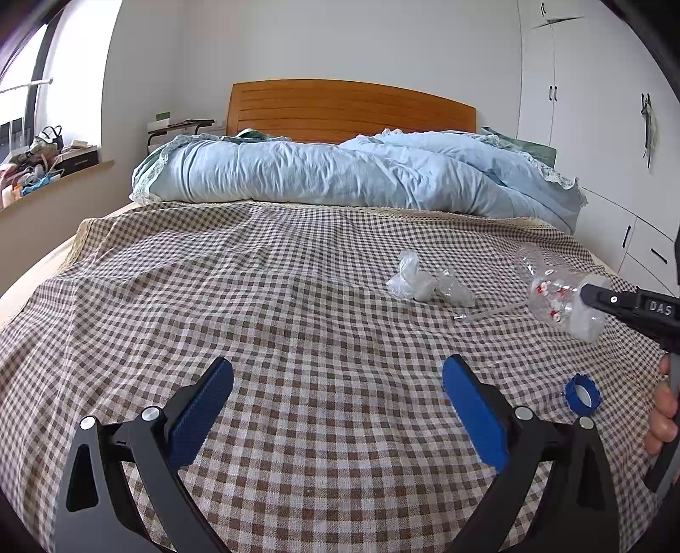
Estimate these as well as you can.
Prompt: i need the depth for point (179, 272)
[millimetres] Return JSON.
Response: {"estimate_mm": 287}

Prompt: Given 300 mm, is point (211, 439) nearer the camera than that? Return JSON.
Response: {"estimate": true}

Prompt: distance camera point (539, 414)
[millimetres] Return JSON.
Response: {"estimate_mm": 171}

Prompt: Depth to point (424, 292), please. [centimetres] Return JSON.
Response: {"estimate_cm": 30.6}

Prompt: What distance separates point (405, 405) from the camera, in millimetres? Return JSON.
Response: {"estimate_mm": 185}

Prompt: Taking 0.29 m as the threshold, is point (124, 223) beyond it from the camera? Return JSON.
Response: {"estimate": true}

